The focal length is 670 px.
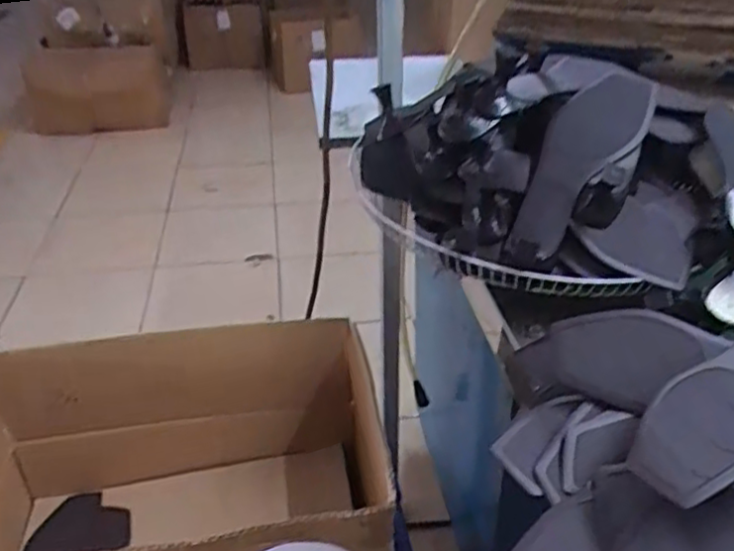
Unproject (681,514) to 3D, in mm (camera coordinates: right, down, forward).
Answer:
(200, 152, 417)

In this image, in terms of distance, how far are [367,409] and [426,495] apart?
1.822 feet

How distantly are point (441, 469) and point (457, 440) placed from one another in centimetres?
6.8

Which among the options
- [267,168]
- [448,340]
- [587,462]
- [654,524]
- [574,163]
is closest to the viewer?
[654,524]

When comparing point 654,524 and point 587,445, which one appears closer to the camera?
point 654,524

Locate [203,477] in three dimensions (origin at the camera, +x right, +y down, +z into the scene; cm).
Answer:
(-22.7, 28.1, 94.4)

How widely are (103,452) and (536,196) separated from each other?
0.66 metres

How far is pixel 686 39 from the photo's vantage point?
100.7cm

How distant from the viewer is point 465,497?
4.424 feet

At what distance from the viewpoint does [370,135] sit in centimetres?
78.0

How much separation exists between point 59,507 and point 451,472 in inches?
30.15

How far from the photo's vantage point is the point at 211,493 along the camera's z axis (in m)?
0.95

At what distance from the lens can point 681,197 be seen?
0.66 m

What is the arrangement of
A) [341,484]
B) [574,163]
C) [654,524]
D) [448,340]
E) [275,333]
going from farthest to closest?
[448,340]
[341,484]
[275,333]
[574,163]
[654,524]

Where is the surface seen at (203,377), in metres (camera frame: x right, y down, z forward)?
(-0.210, 0.131, 0.872)

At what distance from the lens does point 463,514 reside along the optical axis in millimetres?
1333

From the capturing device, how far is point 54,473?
2.959 ft

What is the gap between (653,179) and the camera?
2.183 feet

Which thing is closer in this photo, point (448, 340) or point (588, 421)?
point (588, 421)

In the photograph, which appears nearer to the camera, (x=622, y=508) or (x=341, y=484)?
(x=622, y=508)

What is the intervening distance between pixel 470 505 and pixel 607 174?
93.2 cm

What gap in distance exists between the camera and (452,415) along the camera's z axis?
1431mm

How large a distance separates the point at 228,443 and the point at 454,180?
0.50m
